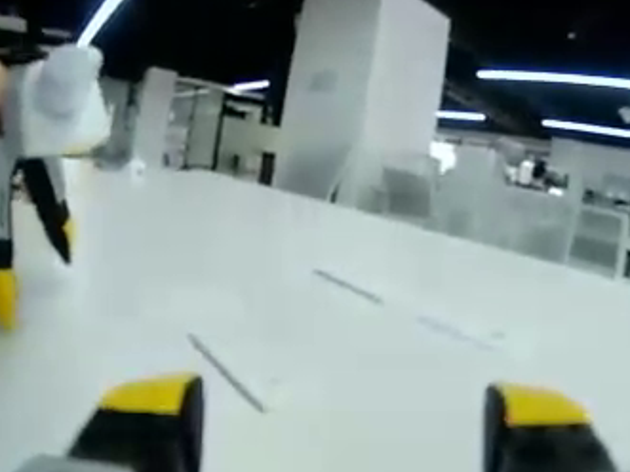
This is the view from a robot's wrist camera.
Q1. between the point at (x=111, y=252) and the point at (x=356, y=98) which is further from camera
A1. The point at (x=356, y=98)

Q2. How far is the point at (x=315, y=136) from the point at (x=122, y=92)? No need to be exact.
A2. 14 ft

Q3. How far is the point at (x=400, y=263) from me, looking through this camera? No need to be exact.
A3. 2 ft

Q4. What's the distance from my viewpoint to the point at (x=335, y=31)? No need to be exact.
A4. 11 ft

Q5. From the camera, how far is the point at (x=315, y=136)? No need to be exact.
A5. 11 ft

Q6. Depth of the point at (x=122, y=92) minus depth of the point at (x=73, y=143)? No need to be exact.
A6. 18 ft

Q7. Tell me how far it is between the point at (x=356, y=98) and the point at (x=111, y=252). No need to be exact.
A7. 9 ft

